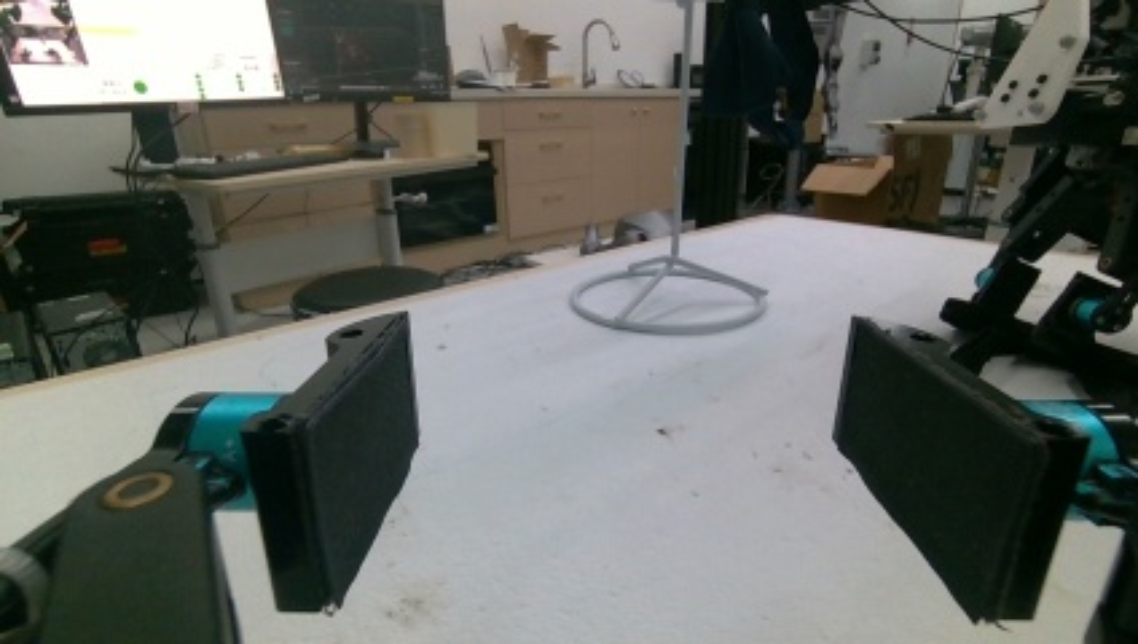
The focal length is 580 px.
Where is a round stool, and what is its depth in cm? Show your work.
Pixel: (360, 288)
Edge pixels: (290, 302), (431, 271)
Apparent span = √((431 - 290)² + (302 - 271)²) = 144 px
Real span ≈ 30.4 cm
Depth = focal length × real span / apparent span = 580 × 30.4 / 144 = 122.4 cm
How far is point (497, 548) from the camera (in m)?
0.187
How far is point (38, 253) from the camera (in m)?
2.100
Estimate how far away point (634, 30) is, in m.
3.496
